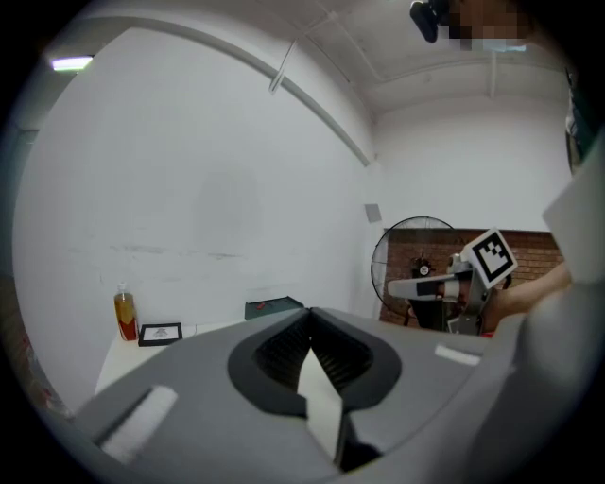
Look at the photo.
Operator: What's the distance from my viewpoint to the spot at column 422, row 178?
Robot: About 1118 millimeters
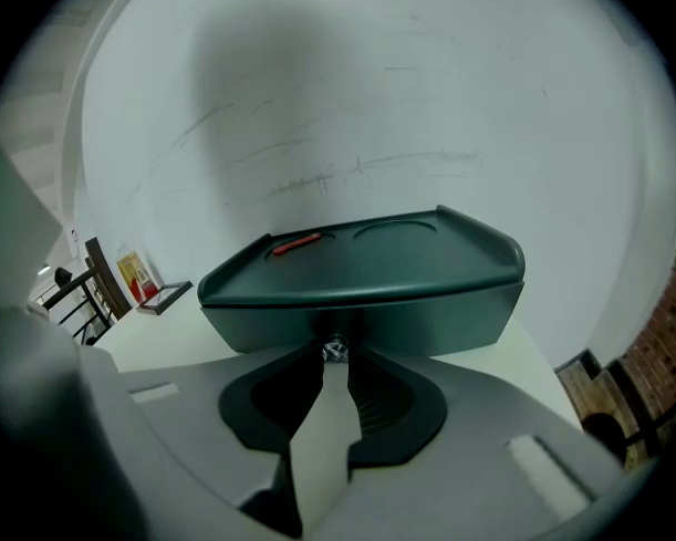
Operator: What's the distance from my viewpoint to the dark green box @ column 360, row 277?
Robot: About 122 millimeters
